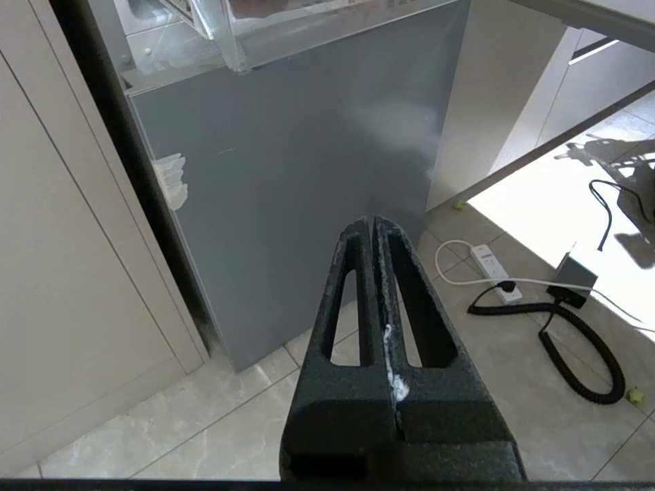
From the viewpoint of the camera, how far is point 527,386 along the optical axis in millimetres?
1107

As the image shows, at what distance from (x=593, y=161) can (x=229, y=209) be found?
1.549 metres

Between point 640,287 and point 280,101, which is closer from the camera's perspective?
point 280,101

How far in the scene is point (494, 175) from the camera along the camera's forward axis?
1.671 m

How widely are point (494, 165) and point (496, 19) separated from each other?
556 mm

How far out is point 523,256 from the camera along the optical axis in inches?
55.00

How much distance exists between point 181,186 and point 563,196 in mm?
1397

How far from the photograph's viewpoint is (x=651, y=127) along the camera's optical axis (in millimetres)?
1868

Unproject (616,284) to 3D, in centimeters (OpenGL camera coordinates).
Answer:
(85.7, -11.5, -131.8)

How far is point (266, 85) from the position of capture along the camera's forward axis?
0.651m

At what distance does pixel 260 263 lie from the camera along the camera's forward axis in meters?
0.910

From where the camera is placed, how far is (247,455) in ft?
3.343

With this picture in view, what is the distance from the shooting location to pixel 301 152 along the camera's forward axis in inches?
30.72

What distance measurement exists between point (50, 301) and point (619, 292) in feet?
4.686

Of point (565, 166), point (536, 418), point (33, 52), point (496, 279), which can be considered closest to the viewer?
point (33, 52)

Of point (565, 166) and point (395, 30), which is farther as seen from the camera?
point (565, 166)

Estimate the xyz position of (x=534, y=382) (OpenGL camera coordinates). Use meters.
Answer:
(0.519, -0.344, -1.116)

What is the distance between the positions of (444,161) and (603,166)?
2.728 ft

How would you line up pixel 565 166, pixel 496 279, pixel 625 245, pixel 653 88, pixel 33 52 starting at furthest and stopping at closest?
pixel 653 88 > pixel 565 166 > pixel 625 245 > pixel 496 279 > pixel 33 52

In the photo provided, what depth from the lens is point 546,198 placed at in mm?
1581

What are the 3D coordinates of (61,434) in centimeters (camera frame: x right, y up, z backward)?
(-59.5, -42.2, -99.4)

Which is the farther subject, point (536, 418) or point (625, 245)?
point (625, 245)

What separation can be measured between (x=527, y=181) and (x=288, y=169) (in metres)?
1.181
